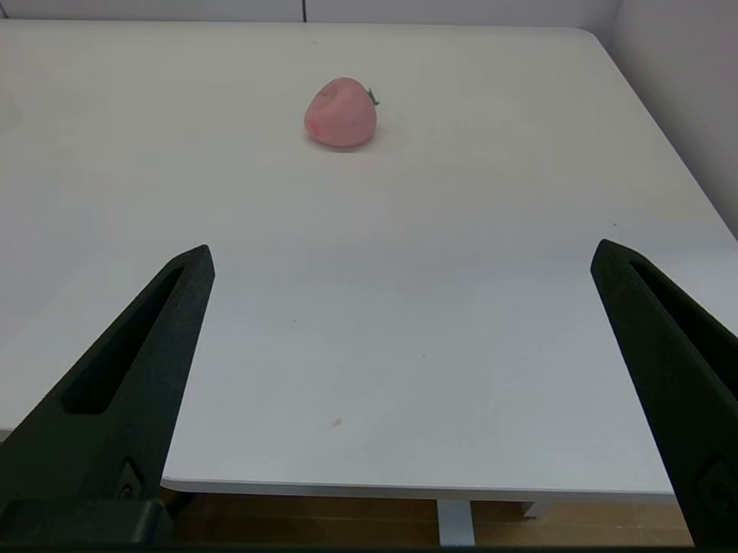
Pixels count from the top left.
I need the width of the pale-pink peach.
=> approximately 5.7 cm
